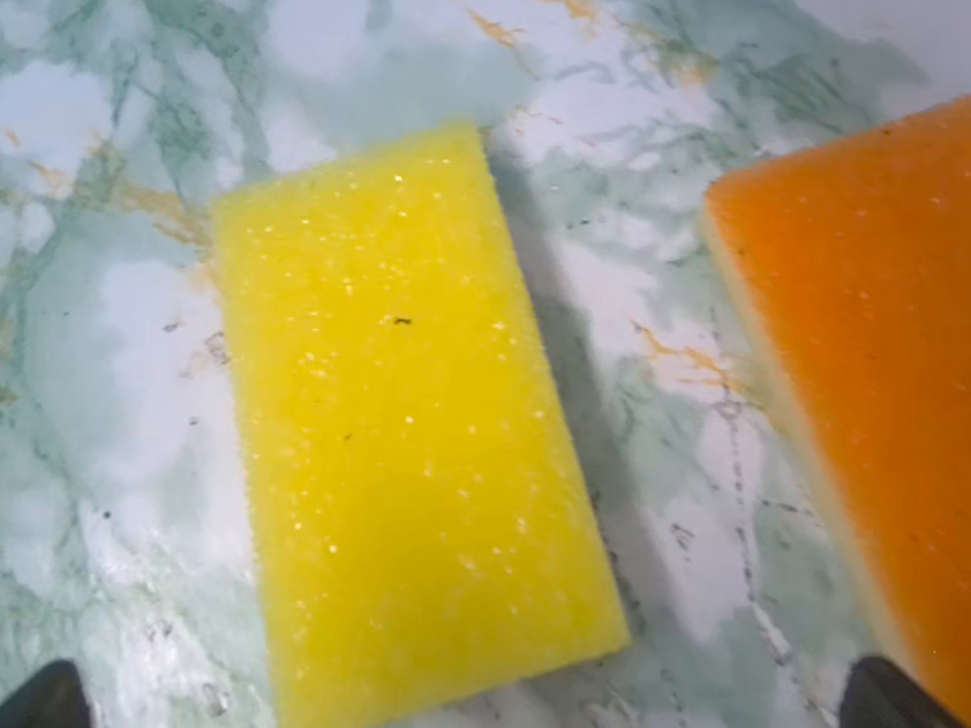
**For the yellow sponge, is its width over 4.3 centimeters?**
yes

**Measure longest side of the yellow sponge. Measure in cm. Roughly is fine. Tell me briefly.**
The span of the yellow sponge along its longest direction is 12 centimeters.

